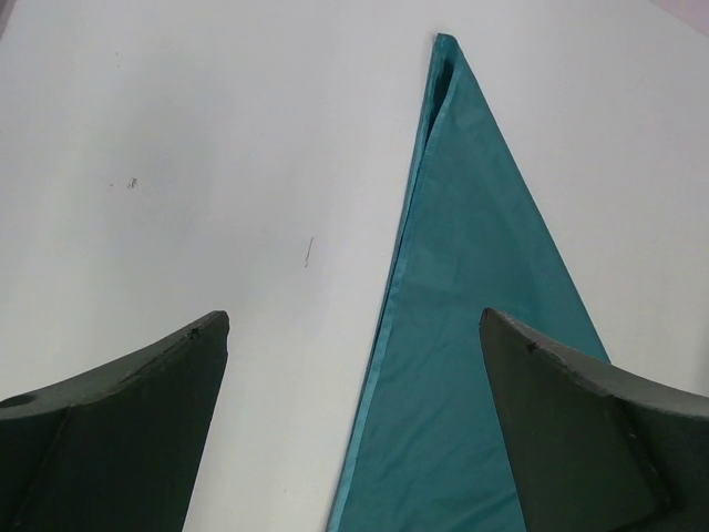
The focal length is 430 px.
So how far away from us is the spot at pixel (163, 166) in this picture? 0.307 m
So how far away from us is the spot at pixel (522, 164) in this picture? 0.387 m
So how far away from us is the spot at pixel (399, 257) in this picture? 0.354 m
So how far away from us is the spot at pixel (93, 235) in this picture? 0.299 m
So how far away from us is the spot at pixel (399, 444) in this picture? 0.362 m
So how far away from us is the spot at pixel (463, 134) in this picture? 0.366 m
